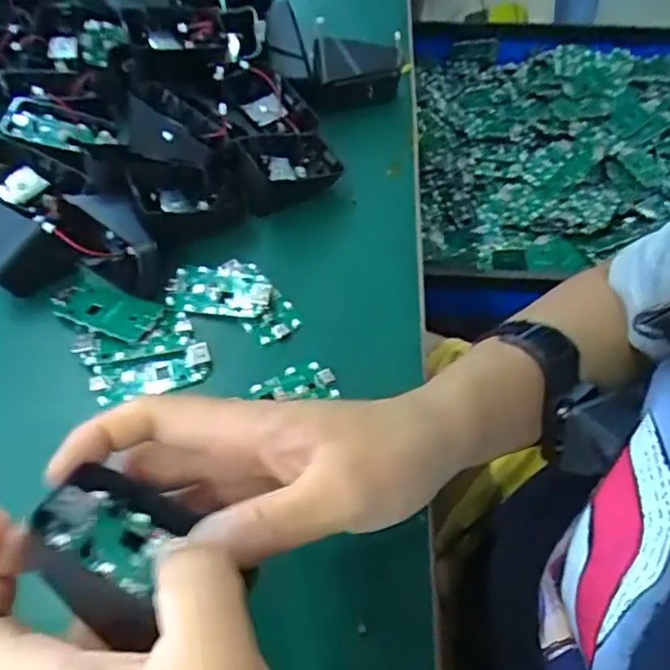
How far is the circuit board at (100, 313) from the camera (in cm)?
35.6
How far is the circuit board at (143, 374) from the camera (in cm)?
33.7
